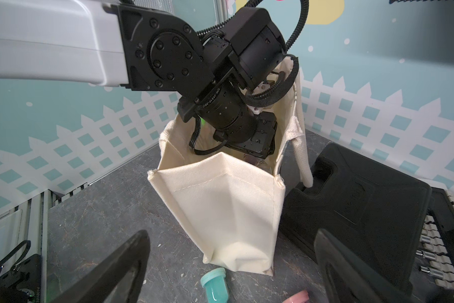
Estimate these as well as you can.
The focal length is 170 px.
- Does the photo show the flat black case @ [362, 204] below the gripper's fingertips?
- no
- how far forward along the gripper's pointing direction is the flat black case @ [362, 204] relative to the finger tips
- 16.6 centimeters
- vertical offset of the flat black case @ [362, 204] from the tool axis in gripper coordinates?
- down by 13.3 centimeters
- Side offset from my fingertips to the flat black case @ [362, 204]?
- right by 22.8 centimeters
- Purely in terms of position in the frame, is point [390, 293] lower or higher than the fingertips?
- lower
